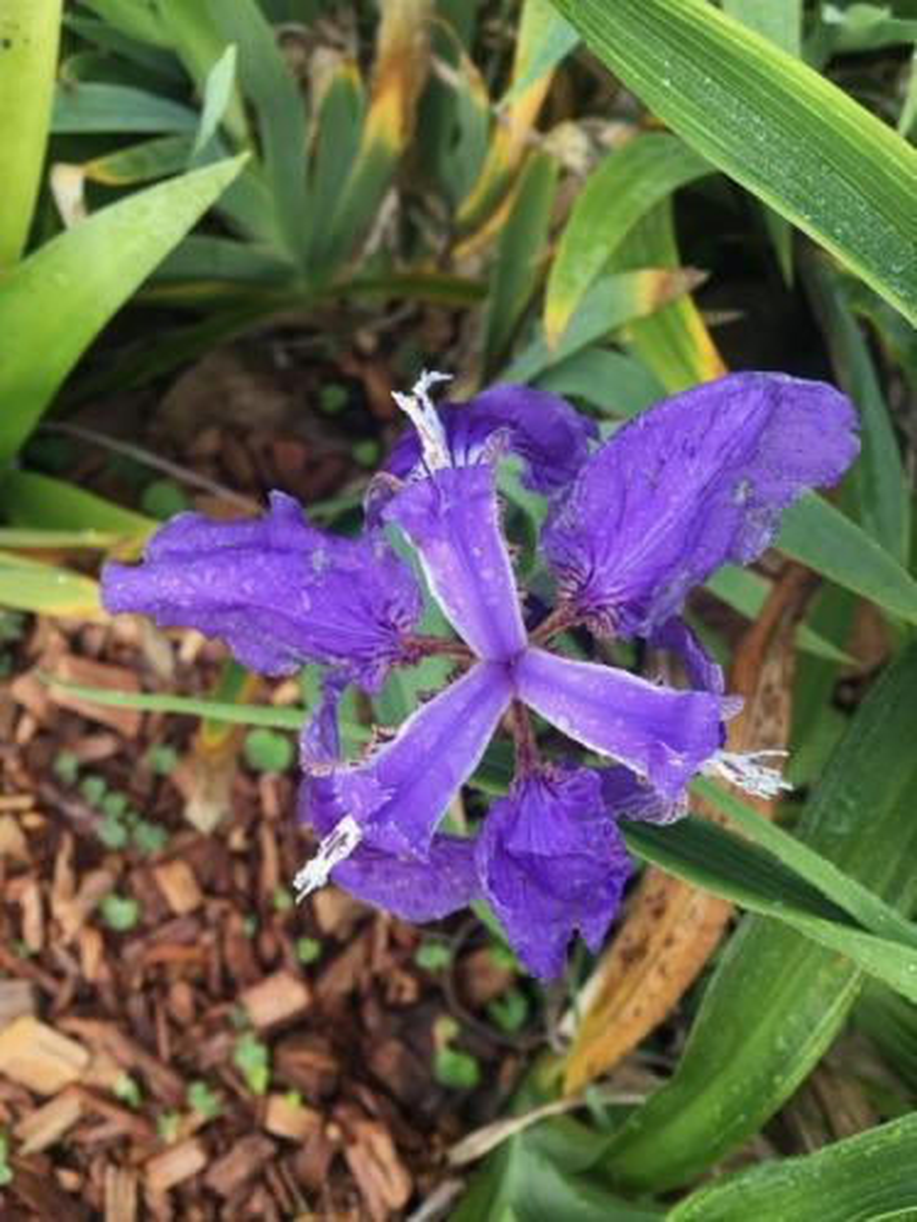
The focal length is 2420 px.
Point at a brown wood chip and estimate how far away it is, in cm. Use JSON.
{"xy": [96, 680], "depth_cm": 51.9}
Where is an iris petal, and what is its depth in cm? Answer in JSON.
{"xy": [275, 592], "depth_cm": 34.8}
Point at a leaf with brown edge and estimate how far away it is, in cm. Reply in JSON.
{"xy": [666, 900], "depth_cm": 45.7}
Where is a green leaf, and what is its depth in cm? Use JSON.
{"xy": [189, 707], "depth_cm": 39.4}
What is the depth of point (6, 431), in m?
0.470
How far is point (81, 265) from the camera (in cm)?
44.2
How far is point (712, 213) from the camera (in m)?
0.519
